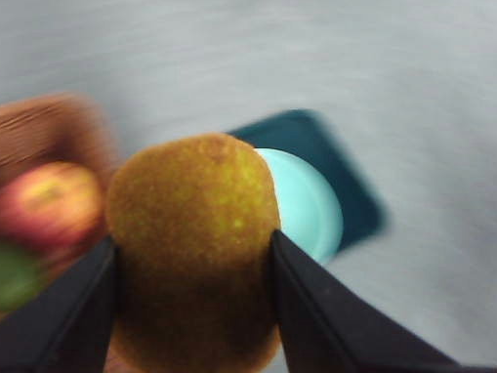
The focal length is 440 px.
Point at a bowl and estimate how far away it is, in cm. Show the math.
Location: (310, 206)
Edge pixels: (289, 153), (325, 263)
Apparent size = √((325 - 289)² + (263 - 153)²) = 116 px
Physical size ≈ 12.2 cm
Depth = focal length · physical size / apparent size = 440 · 12.2 / 116 = 46.3 cm
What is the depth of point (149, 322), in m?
0.109
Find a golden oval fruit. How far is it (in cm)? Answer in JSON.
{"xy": [194, 245], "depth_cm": 10.5}
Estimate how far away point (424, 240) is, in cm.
47.4
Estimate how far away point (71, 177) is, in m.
0.362
